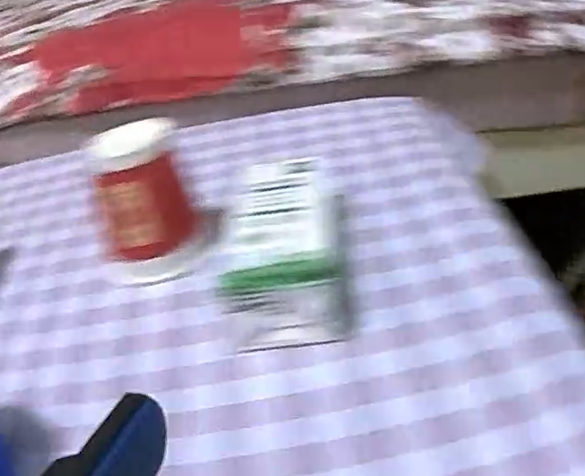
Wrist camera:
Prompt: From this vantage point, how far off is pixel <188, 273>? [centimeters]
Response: 33.2 cm

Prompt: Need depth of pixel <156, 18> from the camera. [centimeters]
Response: 59.5 cm

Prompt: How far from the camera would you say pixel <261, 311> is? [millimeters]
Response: 254 mm

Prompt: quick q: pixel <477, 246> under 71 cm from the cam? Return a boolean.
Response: true

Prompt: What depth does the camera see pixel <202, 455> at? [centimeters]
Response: 22.2 cm

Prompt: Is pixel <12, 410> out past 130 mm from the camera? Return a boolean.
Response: true

